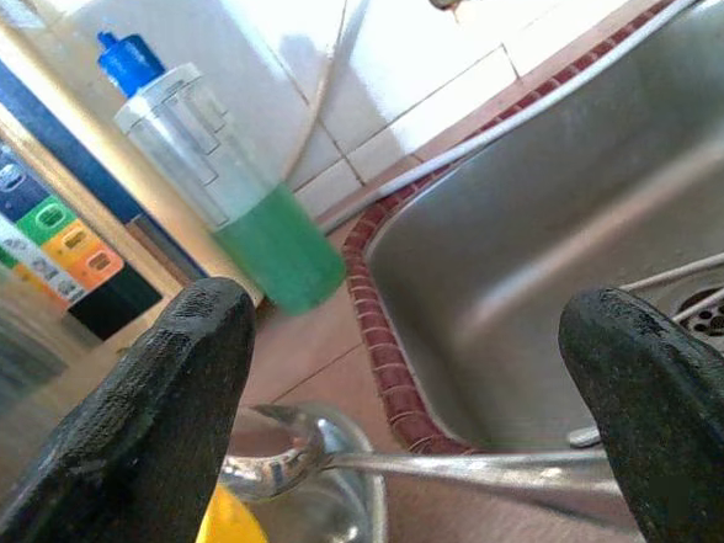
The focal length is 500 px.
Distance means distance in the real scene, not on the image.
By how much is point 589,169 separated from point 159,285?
0.38 metres

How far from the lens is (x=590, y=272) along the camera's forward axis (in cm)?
44.8

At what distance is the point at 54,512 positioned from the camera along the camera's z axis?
0.05 meters

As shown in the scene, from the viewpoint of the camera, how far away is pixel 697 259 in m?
0.39

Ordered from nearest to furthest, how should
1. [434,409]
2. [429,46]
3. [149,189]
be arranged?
1. [434,409]
2. [149,189]
3. [429,46]

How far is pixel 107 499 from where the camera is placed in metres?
0.06

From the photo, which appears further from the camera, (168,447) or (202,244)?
(202,244)

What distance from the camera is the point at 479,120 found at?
47.0 centimetres

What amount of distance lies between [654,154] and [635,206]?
5.0 centimetres

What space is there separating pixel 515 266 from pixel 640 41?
0.22 metres

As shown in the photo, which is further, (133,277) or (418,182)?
(418,182)

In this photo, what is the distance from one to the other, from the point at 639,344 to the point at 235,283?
2.89 inches

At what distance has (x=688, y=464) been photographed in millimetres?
64

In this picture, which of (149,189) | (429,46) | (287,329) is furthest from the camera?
(429,46)

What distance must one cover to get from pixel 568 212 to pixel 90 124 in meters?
0.39

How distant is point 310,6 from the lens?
1.483 feet

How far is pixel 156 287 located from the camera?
0.34 metres

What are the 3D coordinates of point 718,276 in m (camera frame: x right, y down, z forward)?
(0.276, 0.004, 0.369)

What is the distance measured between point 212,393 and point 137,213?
10.65 inches

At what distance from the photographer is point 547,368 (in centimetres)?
39.7

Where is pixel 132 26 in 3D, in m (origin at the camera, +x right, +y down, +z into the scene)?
(-0.204, -0.218, 0.442)

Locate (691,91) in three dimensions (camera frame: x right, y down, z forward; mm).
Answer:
(292, -160, 426)

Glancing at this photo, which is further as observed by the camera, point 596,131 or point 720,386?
point 596,131
